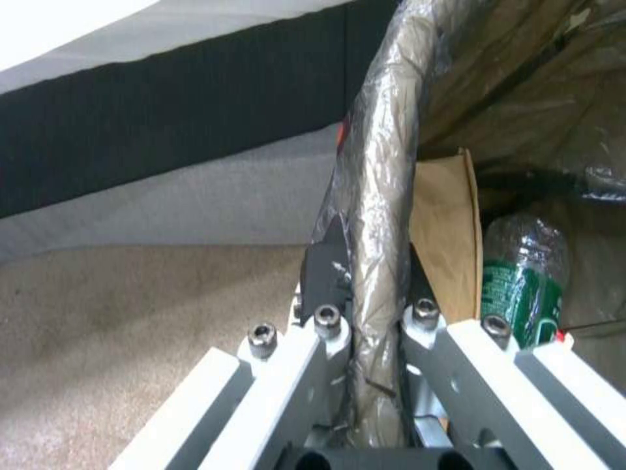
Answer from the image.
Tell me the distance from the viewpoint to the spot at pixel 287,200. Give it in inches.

approx. 16.9 in

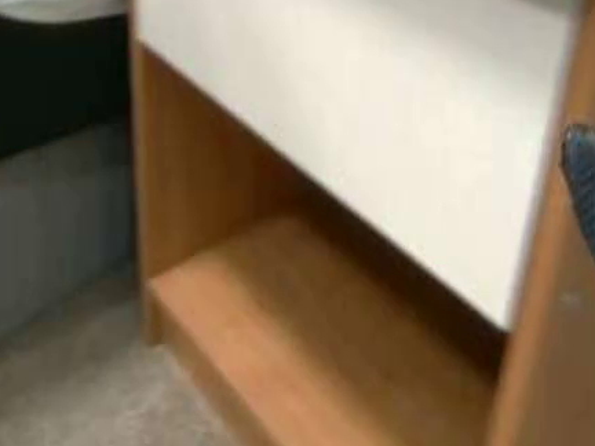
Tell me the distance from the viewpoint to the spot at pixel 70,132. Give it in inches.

approx. 24.6 in

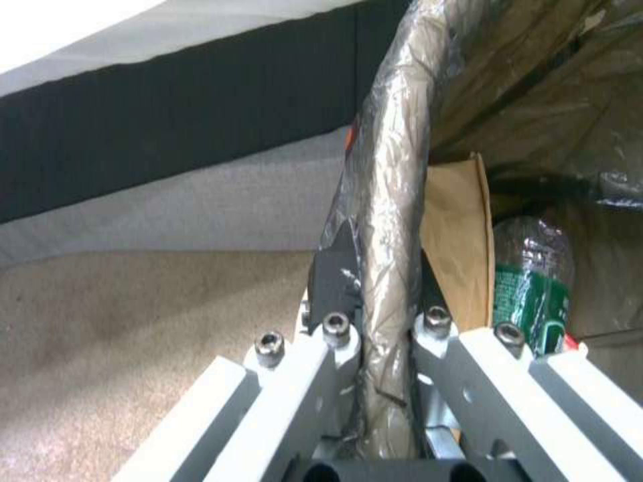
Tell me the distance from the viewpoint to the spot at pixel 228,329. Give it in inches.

approx. 17.5 in

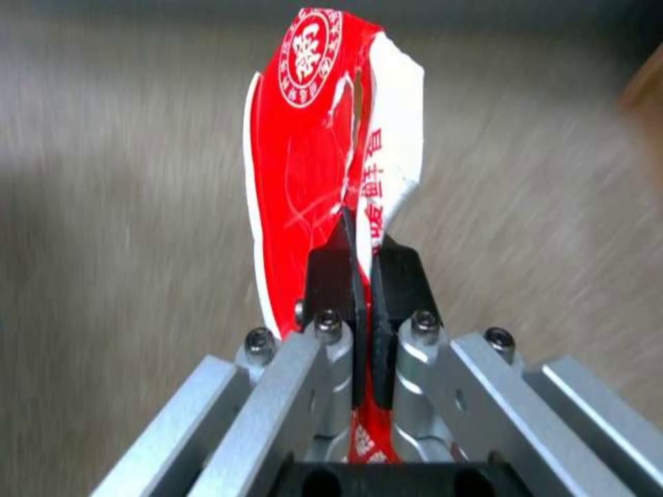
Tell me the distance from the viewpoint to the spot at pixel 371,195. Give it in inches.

approx. 4.5 in

